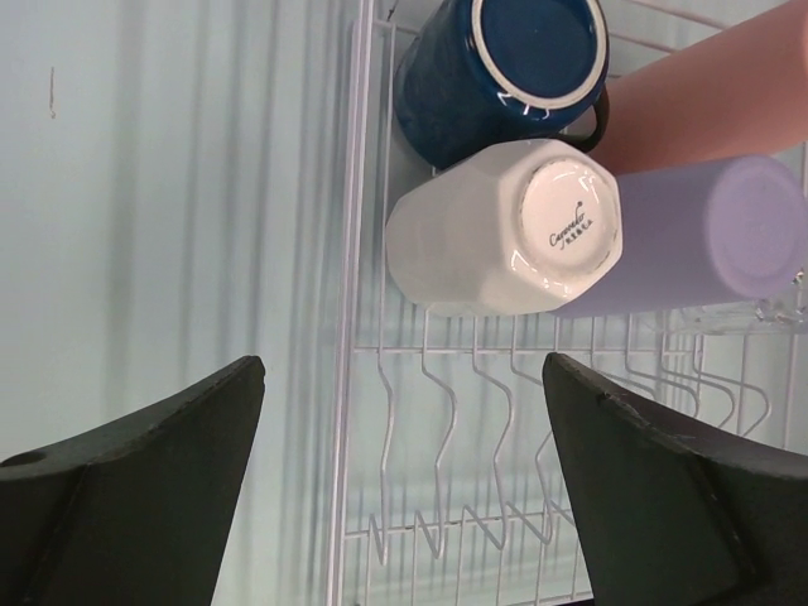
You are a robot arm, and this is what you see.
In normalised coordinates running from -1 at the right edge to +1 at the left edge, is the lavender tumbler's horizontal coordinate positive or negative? negative
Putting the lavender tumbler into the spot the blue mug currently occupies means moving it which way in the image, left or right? left
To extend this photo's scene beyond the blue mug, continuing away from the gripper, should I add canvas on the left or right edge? right
